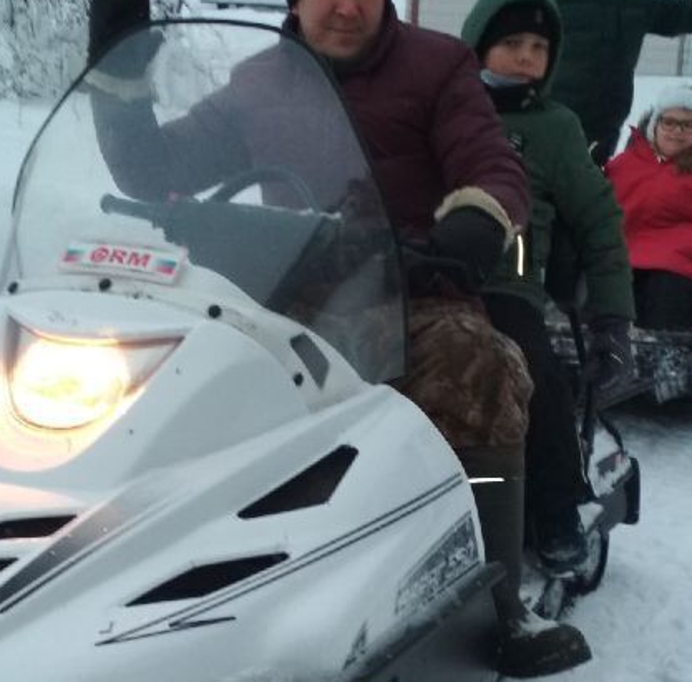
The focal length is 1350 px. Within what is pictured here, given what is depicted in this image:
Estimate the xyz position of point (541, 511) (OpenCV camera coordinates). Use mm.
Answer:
(470, 410, 3268)

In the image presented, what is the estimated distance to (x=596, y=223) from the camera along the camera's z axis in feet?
12.9

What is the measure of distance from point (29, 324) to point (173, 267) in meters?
0.27

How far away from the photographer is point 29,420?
7.18ft

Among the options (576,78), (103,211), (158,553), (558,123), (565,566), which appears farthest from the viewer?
(576,78)

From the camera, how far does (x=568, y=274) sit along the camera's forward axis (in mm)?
4363

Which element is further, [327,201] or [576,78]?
[576,78]

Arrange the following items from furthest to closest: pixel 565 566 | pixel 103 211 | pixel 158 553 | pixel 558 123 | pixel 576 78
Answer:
pixel 576 78 > pixel 558 123 > pixel 565 566 > pixel 103 211 > pixel 158 553

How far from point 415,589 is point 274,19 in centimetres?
155

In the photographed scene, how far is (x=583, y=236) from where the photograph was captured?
397cm

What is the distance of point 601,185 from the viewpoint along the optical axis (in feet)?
13.0

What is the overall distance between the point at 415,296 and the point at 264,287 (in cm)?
64

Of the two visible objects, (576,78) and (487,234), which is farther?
(576,78)

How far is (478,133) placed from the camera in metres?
3.07

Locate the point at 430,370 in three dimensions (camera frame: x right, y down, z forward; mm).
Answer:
(172, 61, 2758)

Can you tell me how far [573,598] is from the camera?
3.65 meters

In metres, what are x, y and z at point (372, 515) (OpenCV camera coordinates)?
(0.04, 0.29, 2.23)

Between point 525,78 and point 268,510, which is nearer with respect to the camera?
point 268,510

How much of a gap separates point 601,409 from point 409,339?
1.81 metres

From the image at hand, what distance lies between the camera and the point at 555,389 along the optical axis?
3.24 metres

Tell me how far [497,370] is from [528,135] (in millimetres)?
1418

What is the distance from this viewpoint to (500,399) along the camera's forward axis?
276cm

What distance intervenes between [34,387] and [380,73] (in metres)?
1.32
